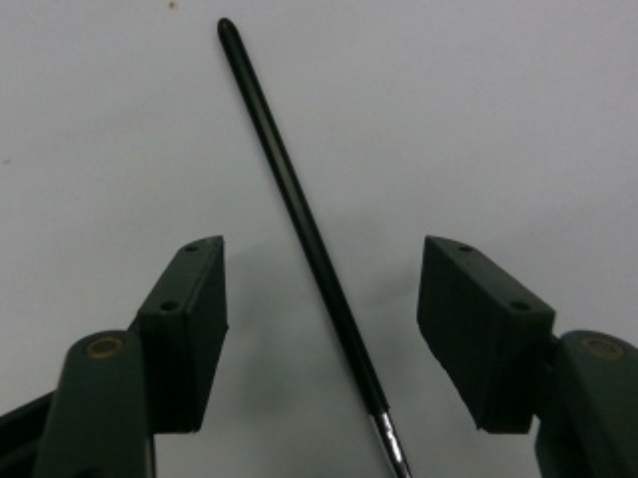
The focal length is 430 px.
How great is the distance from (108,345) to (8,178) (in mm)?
89

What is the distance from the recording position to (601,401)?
0.188ft

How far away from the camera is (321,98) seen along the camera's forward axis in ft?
0.417

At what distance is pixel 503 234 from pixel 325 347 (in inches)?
2.41

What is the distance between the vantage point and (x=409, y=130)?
0.422 ft

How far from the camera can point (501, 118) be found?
0.131m

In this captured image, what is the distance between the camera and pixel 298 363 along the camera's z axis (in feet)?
0.408

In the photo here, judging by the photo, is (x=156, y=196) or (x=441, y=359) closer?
(x=441, y=359)

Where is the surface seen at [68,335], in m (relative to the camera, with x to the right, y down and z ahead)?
(-0.072, 0.028, 0.120)

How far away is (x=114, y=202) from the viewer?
0.400 feet

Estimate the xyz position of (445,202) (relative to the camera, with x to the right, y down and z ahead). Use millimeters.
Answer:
(37, -11, 129)

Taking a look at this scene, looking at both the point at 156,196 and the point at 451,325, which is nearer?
the point at 451,325

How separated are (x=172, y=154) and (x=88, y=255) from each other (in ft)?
0.125

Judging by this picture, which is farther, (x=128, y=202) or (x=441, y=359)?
(x=128, y=202)

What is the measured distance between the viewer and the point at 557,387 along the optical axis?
67 millimetres

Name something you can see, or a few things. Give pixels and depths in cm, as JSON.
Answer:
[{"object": "thin black brush", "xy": [306, 230], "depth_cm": 12.4}]

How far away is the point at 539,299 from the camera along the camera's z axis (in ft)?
0.241

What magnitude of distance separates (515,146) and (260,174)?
0.075 metres
